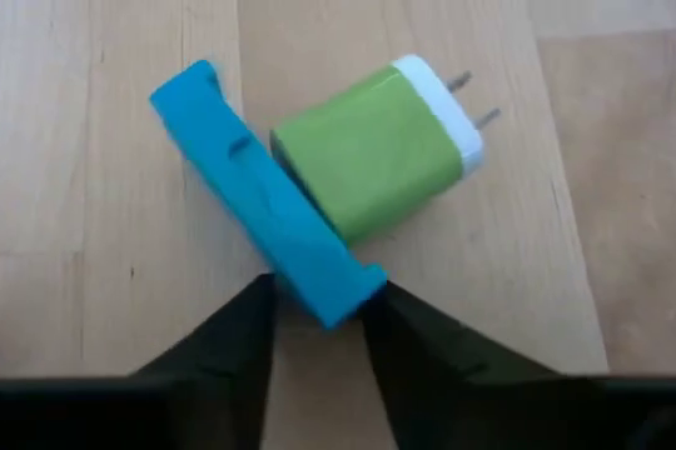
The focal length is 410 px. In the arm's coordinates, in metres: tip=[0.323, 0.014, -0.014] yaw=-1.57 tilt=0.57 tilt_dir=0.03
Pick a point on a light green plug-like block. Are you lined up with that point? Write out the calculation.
Light green plug-like block: pixel (378, 148)
Spot straight below the gripper: (325, 292)
Error right in the image: about 0.009 m
Error up in the image: about 0.027 m
Image right, in the arm's axes = (cos(yaw), sin(yaw)) = (cos(-1.57), sin(-1.57)) = (0.001, -1.000)
Image up, in the arm's axes = (-sin(yaw), cos(yaw)) = (1.000, 0.001)
Move = error right * image right + error up * image up = 0.009 * (0.001, -1.000) + 0.027 * (1.000, 0.001) = (0.027, -0.009) m
Goal = tip + move = (0.323, 0.014) + (0.027, -0.009) = (0.350, 0.005) m
Distance to move = sqrt(0.027^2 + (-0.009)^2) = 0.028 m
Lined up (within 0.02 m)? 0.028 >= 0.02, so no
